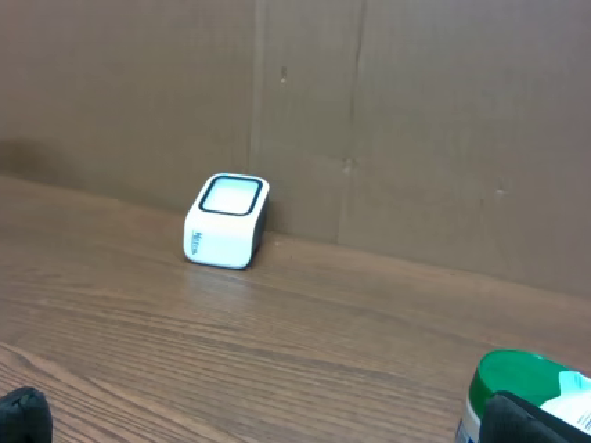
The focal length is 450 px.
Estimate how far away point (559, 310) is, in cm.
51.9
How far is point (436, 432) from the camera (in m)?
0.340
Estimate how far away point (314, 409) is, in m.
0.358
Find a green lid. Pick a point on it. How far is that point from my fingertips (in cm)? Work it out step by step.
Where the fingertips would meet: at (267, 412), depth: about 9.5 cm
Green lid: at (514, 371), depth: about 27.8 cm
Ahead = object depth - fingertip depth = 27.8 - 9.5 = 18.3 cm
Right of the fingertips: about 15.3 cm
Down from the fingertips: about 4.3 cm
Total distance = sqrt(ahead^2 + right^2 + down^2) = sqrt(18.3^2 + 15.3^2 + 4.3^2) = 24.2 cm
